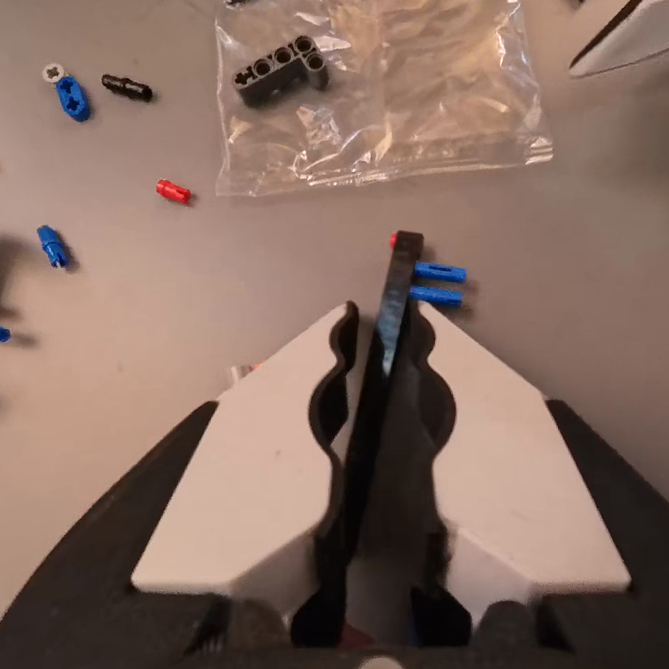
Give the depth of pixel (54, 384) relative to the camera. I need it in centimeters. 16.7 cm.
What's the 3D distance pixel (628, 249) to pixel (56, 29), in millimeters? 219 mm.
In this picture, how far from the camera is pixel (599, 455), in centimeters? 7.6 cm.
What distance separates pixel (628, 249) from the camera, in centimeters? 15.1 cm.
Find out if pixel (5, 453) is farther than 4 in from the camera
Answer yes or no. Yes.
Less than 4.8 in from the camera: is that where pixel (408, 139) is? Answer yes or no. No.
